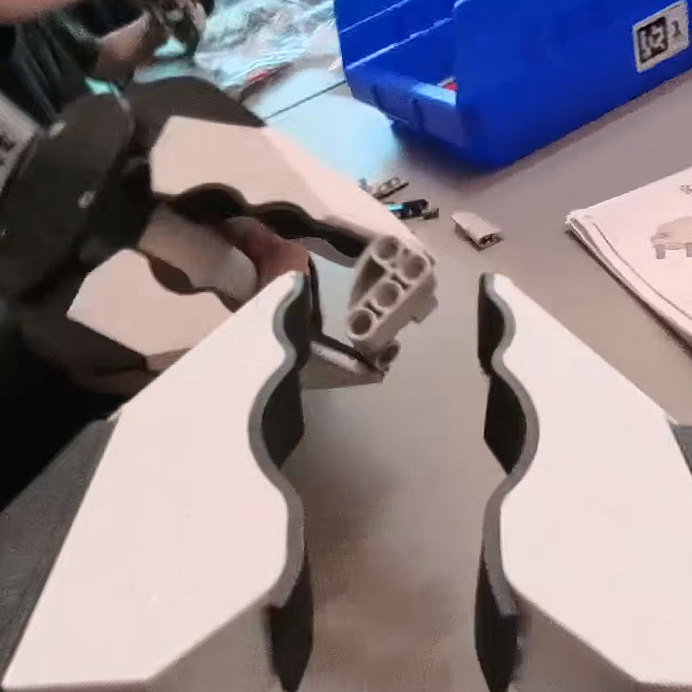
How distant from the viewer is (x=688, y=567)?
7.1 centimetres

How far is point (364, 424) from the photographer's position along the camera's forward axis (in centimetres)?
28.7

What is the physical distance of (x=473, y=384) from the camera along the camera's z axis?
0.28 meters

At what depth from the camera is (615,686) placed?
62 millimetres

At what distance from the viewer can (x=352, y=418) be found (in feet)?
0.96

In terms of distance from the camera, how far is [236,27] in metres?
0.93

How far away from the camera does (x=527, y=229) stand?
1.178 feet
